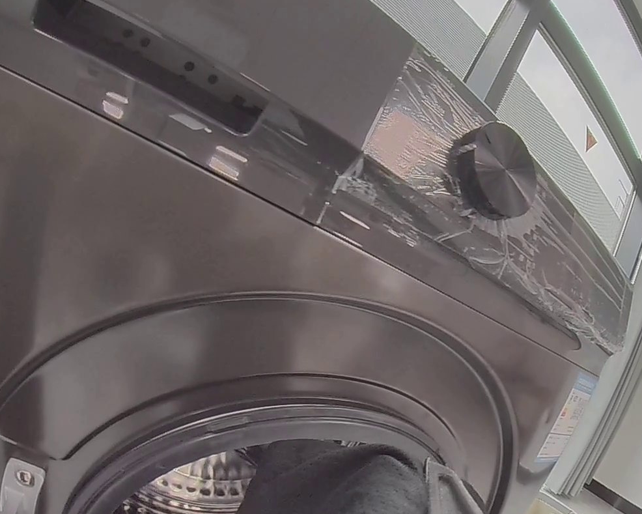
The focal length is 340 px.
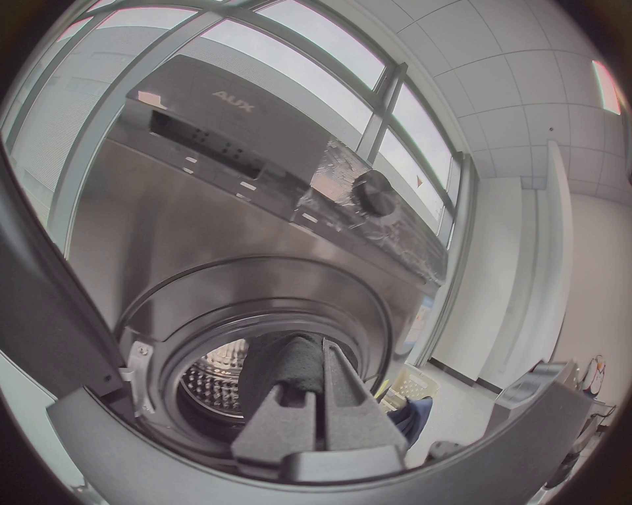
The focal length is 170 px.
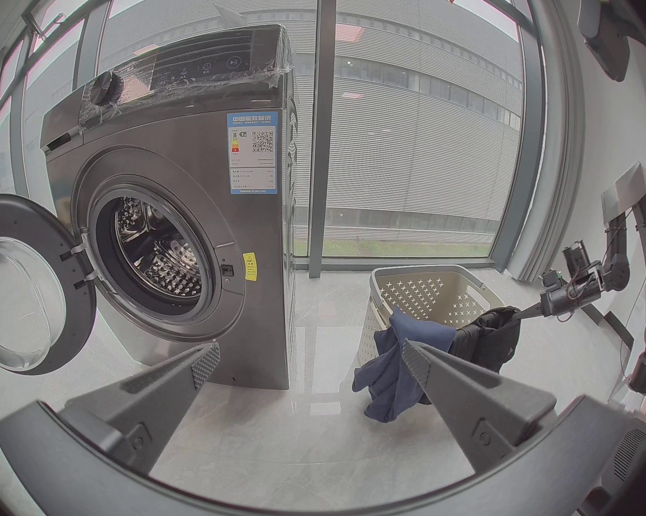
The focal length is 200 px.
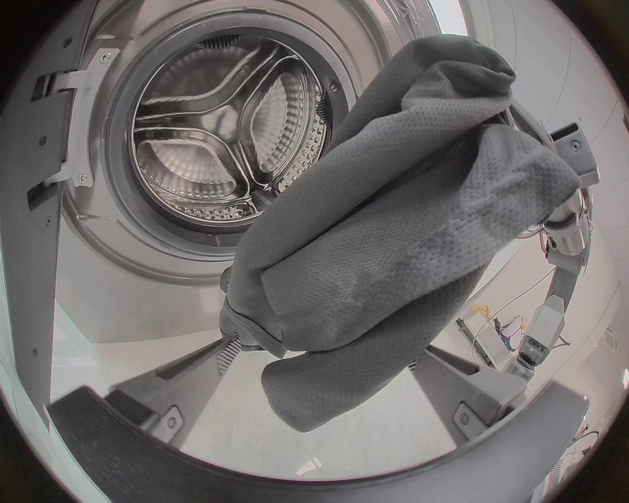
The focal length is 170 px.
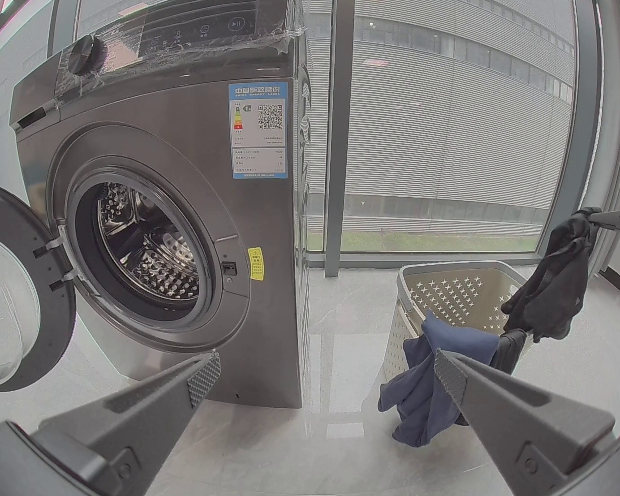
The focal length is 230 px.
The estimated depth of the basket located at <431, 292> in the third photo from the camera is 26.5 inches.
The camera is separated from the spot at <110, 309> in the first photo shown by 5.8 inches.
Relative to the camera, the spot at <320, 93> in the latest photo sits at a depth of 31.4 inches.
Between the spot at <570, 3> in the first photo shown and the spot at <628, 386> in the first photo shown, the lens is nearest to the spot at <570, 3> in the first photo shown.
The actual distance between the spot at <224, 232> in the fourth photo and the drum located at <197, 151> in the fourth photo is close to 10.2 inches.
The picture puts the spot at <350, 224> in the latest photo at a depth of 45.5 inches.
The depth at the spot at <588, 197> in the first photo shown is 51.4 inches.
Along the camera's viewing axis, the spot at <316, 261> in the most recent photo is 45.4 inches out.
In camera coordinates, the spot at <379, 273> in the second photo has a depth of 9.2 inches.
